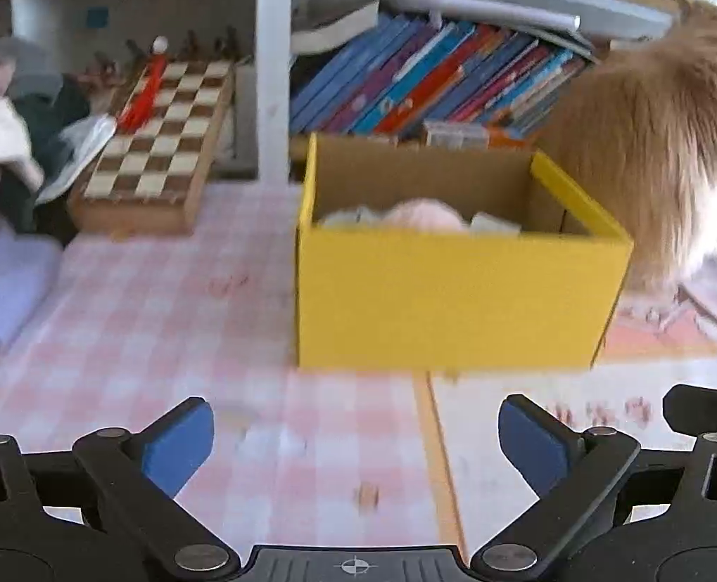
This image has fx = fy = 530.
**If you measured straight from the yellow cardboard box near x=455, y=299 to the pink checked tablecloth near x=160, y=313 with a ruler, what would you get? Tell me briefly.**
About 24.5 centimeters, straight-line.

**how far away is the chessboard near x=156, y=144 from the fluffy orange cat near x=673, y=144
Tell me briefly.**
Somewhere around 56.3 centimeters.

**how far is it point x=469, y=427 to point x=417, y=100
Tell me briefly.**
~51.7 centimeters

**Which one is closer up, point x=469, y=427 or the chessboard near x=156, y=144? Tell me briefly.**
Closer: point x=469, y=427

